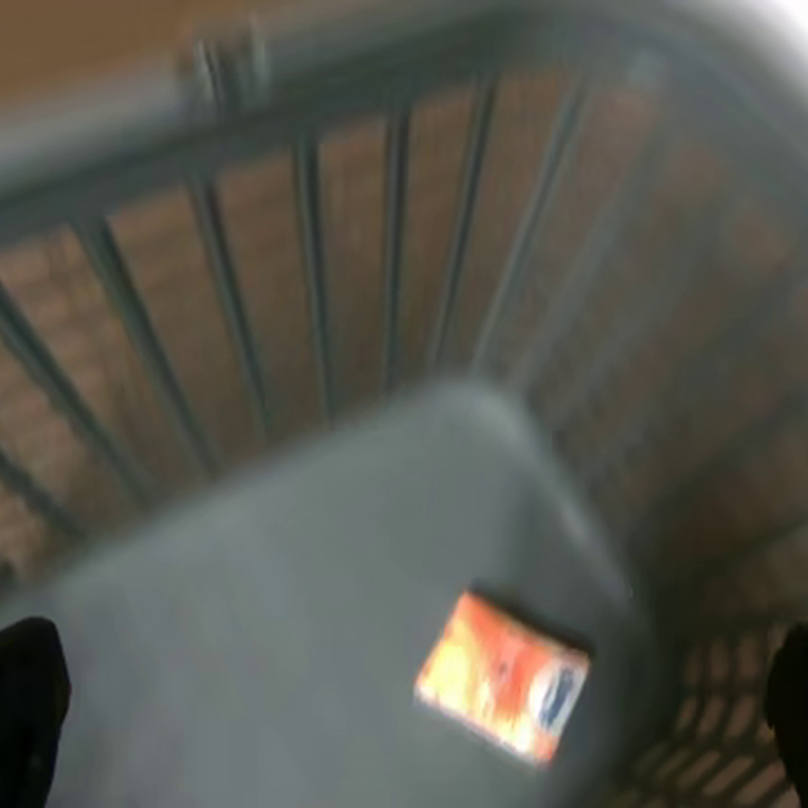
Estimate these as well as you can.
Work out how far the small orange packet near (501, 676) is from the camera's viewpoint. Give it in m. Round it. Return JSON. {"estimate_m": 0.37}
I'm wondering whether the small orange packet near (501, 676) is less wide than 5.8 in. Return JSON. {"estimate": true}
